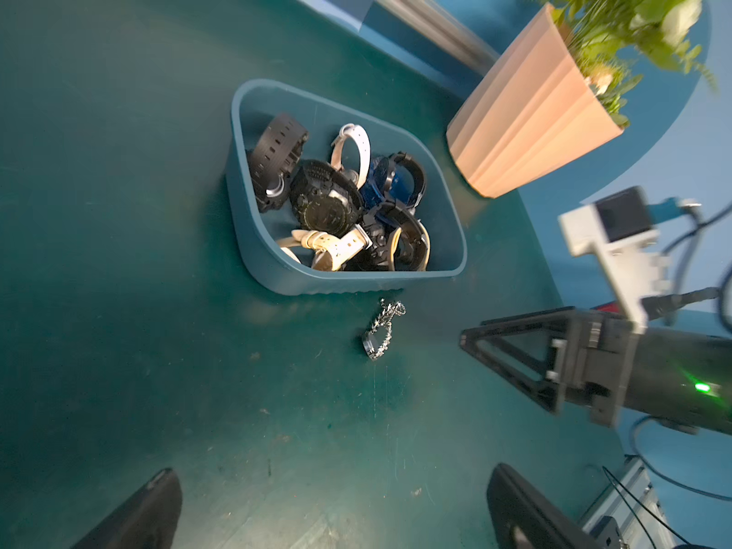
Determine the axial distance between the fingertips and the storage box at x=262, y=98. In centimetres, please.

about 21.7 cm

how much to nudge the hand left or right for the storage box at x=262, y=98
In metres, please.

left: 0.058 m

